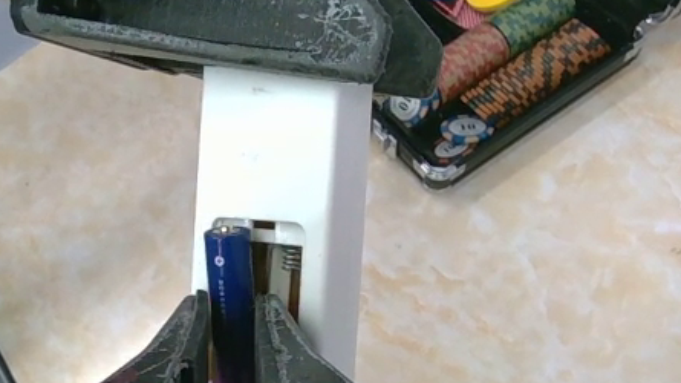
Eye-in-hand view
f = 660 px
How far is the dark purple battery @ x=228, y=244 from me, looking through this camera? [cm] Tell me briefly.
Roughly 13.9 centimetres.
